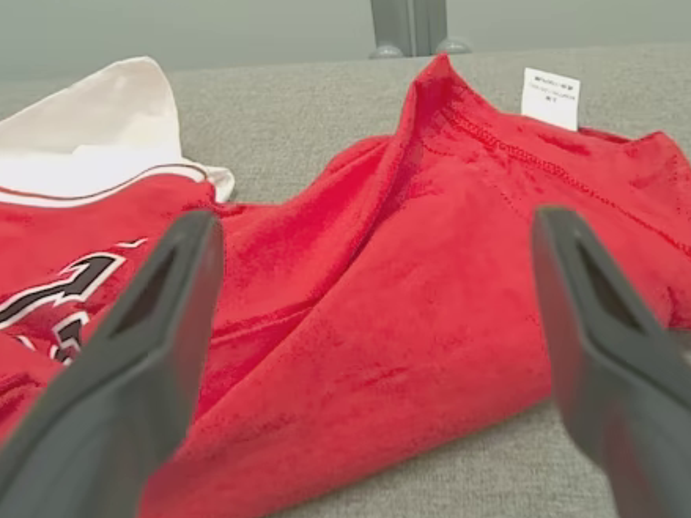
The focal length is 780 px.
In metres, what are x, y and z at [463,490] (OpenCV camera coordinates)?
(0.034, 0.067, 0.234)

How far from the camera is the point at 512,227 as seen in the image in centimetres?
26.9

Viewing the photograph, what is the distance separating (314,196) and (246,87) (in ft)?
0.68

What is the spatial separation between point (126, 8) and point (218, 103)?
15.60 inches

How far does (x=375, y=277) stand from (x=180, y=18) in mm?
614

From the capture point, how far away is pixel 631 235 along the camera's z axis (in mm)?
256

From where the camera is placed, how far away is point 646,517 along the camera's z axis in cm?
7.4

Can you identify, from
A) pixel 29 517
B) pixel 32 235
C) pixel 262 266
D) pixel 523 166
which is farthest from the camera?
pixel 32 235

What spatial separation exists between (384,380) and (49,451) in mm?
160

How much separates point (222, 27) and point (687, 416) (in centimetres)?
76.2

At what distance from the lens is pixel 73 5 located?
2.549 feet

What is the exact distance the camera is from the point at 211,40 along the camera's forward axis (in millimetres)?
789

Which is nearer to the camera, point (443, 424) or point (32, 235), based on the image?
point (443, 424)

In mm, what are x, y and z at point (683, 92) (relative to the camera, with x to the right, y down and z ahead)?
(175, -86, 393)

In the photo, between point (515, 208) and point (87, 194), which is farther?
point (87, 194)

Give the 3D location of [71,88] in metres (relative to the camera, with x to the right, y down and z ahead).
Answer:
(-0.133, -0.083, 0.372)

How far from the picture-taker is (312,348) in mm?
227

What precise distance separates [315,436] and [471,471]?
4.9 centimetres

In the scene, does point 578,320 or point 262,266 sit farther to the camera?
point 262,266

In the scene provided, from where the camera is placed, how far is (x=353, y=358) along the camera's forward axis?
22.8cm

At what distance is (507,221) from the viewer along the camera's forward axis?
10.69 inches

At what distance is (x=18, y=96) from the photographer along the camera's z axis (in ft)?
1.62

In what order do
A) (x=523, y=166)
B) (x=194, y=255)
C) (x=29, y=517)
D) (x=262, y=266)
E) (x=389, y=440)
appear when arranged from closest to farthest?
1. (x=29, y=517)
2. (x=194, y=255)
3. (x=389, y=440)
4. (x=262, y=266)
5. (x=523, y=166)
